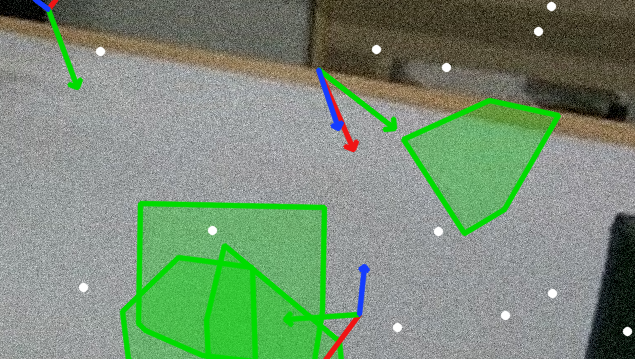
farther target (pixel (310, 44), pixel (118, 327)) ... pixel (310, 44)
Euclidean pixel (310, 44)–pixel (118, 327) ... 141 cm
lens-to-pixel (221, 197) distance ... 34 cm
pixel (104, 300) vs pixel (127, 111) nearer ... pixel (104, 300)
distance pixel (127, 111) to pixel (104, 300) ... 20 cm
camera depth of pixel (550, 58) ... 149 cm
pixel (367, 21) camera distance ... 158 cm
